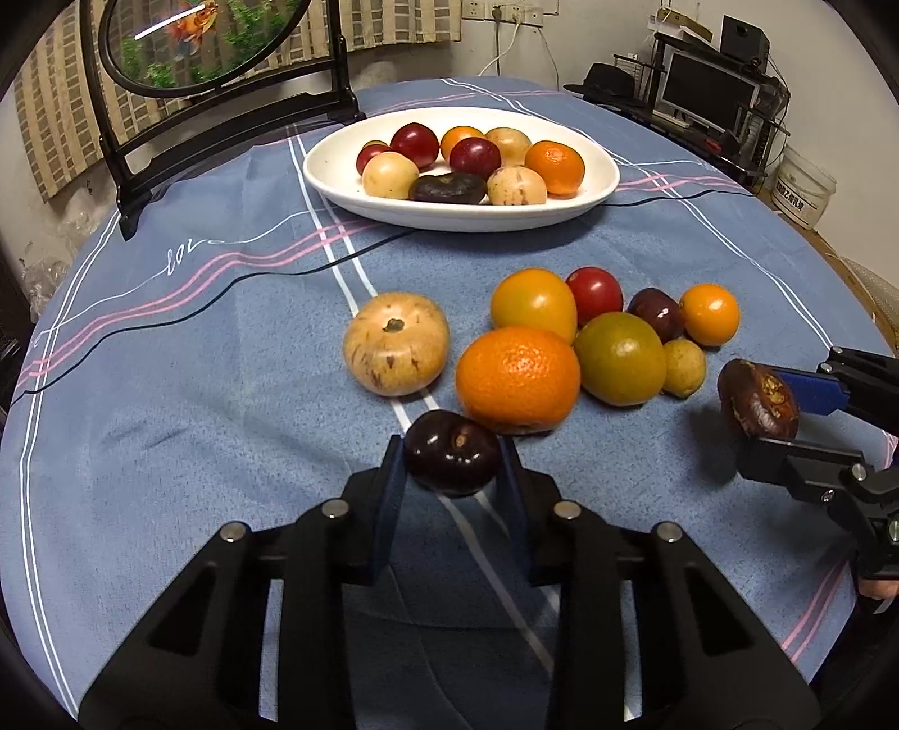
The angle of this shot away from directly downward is 36°.
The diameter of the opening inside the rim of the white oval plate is 24cm.
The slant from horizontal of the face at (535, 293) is 17°.
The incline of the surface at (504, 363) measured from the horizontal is 21°.
